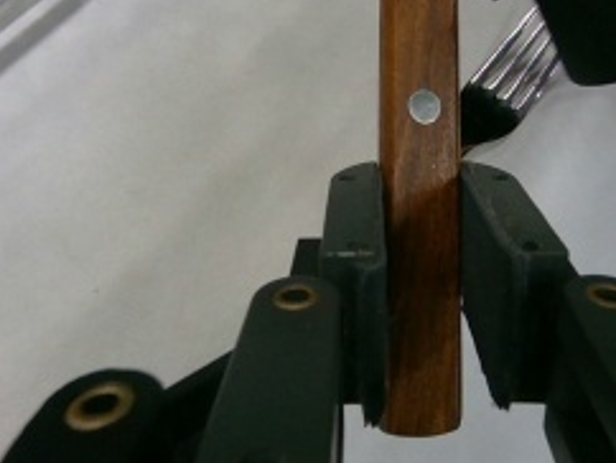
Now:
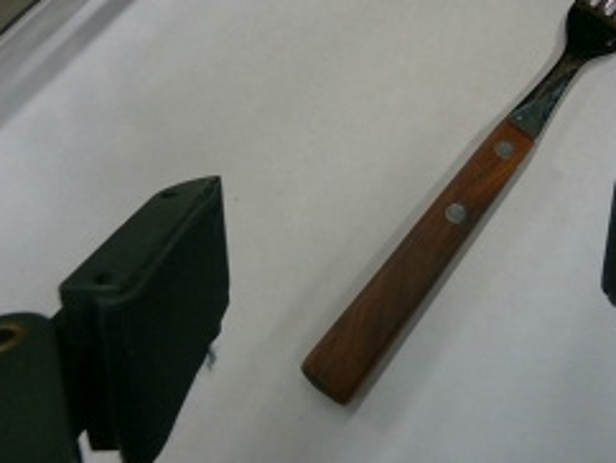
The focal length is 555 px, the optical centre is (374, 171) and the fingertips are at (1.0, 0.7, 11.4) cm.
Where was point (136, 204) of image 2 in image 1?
out of view
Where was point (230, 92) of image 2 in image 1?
[101, 173]
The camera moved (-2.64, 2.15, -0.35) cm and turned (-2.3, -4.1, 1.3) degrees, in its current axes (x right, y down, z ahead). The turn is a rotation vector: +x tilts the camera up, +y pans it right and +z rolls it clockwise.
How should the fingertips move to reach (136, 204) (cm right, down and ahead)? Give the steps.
Same point in image 1: out of view, so can't triangulate
Depth ~ 17.0 cm
Right of the camera = (x - centre x) * depth / focal length = (136 - 374) * 17.0 / 555 = -7.3 cm
Down from the camera = (y - centre y) * depth / focal length = (204 - 171) * 17.0 / 555 = 1.0 cm
From the fingertips = (right, down, depth) - fingertips = (-7.3, 1.0, 17.0) - (1.0, 0.7, 11.4) = (-8.3, 0.3, 5.6) cm
Between the fingers? no
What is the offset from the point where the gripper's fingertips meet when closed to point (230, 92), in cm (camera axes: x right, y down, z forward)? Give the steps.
Same point in image 1: (101, 173)
Lens distortion: small
Corrected for the turn = (101, 173) rotated by (2.3, 4.1, -1.3) degrees = (148, 157)
Disparity in x = 148 - 230 = -82 px
Pixels from centre = 148 - 374 = -226 px
Depth = (focal length * move right - pixels from centre * move ahead) / disparity = (555 * (-2.64) - (-226) * (-0.35)) / (-82) = (-1465.2 - 79.1) / (-82) = -1544.3 / (-82) = 18.8 cm
Right of the camera = (x - centre x) * depth / focal length = (230 - 374) * 18.8 / 555 = -4.9 cm
Down from the camera = (y - centre y) * depth / focal length = (92 - 171) * 18.8 / 555 = -2.7 cm
From the fingertips = (right, down, depth) - fingertips = (-4.9, -2.7, 18.8) - (1.0, 0.7, 11.4) = (-5.9, -3.4, 7.4) cm
Between the fingers? no
